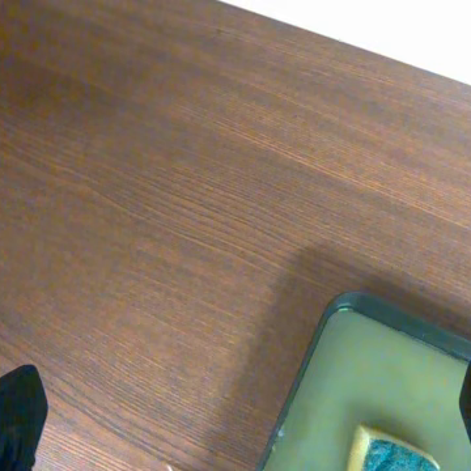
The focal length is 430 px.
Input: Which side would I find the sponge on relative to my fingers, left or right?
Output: right
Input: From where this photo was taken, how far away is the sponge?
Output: approximately 298mm
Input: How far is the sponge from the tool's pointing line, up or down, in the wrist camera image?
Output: down 196mm
